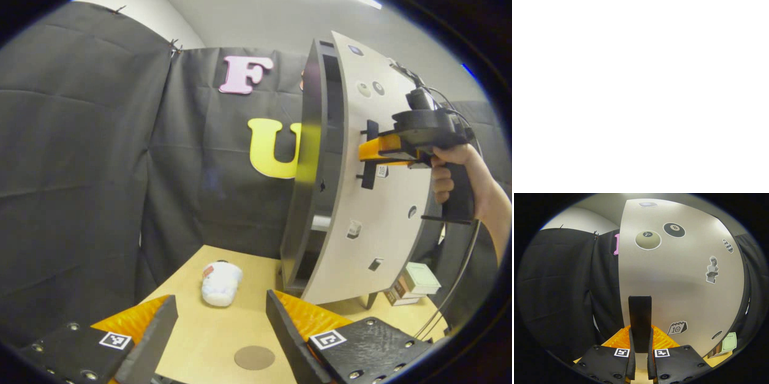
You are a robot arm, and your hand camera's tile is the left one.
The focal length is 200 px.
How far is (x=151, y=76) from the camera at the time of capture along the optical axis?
775mm

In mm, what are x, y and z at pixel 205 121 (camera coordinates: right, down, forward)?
(-250, -421, 926)

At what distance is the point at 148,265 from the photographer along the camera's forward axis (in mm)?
951

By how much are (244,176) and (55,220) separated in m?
0.856

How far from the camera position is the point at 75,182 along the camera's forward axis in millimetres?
495

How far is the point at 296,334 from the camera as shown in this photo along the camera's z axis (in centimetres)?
8.2

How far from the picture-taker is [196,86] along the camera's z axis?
0.915 meters

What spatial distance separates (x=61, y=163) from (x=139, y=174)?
0.435 meters

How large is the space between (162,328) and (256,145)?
0.910m

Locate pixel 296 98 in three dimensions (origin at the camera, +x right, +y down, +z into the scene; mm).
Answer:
(235, -552, 914)

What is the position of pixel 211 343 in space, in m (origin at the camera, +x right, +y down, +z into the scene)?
(-0.090, 0.447, 0.351)

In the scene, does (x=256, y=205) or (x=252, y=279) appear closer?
(x=252, y=279)

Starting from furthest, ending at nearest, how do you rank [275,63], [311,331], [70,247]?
[275,63], [70,247], [311,331]

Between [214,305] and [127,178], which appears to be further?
[127,178]

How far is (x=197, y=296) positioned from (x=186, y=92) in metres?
1.117

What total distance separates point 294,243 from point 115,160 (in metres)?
0.809

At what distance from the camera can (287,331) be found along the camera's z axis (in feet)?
0.285

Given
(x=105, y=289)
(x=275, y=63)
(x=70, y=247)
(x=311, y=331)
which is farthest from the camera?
(x=275, y=63)

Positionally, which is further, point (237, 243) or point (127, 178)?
point (237, 243)

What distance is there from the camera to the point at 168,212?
37.12 inches

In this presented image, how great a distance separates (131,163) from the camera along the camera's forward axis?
0.782 metres

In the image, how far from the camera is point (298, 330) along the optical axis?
0.286 feet

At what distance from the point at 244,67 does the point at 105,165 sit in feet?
3.074
